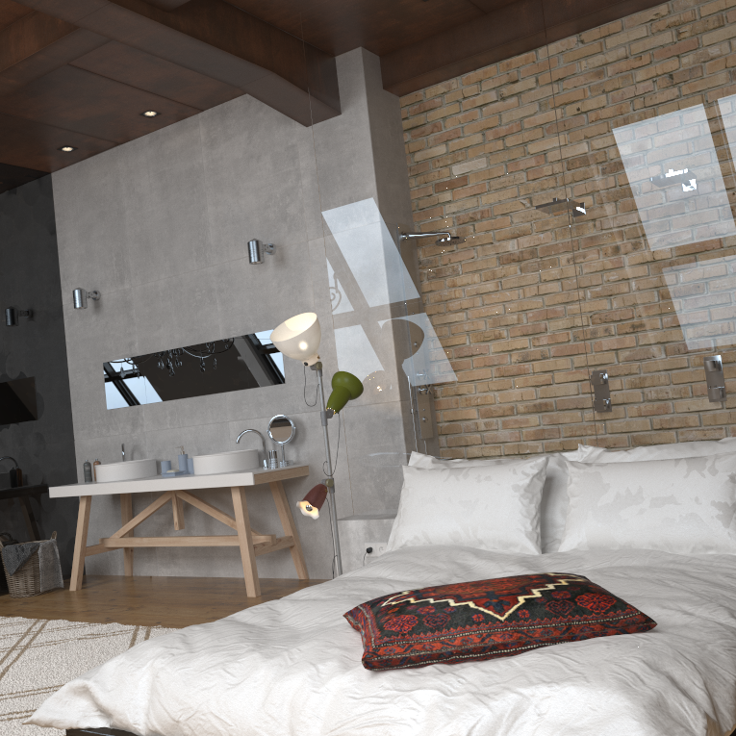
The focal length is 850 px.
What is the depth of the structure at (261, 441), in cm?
576.7
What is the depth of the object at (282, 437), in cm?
566.3
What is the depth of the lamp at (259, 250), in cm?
575.2
